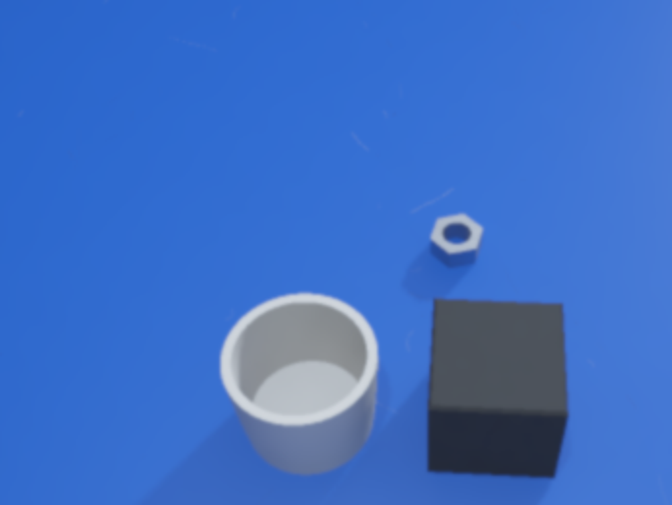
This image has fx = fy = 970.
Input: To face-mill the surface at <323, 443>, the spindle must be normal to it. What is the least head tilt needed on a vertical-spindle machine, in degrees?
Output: 86
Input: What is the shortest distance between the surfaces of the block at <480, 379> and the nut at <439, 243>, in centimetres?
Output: 4.1
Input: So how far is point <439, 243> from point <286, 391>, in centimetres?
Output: 7.4
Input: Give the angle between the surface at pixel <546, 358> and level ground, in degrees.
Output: 0
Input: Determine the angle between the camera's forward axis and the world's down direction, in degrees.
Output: 40
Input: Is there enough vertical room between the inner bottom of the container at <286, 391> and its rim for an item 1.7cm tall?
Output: yes
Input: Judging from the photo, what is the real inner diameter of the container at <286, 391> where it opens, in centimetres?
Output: 3.9
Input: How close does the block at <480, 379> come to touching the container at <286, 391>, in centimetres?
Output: 1.5
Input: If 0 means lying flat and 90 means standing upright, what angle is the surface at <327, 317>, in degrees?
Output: 87
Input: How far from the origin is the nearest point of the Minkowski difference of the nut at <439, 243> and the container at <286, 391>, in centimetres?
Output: 5.3
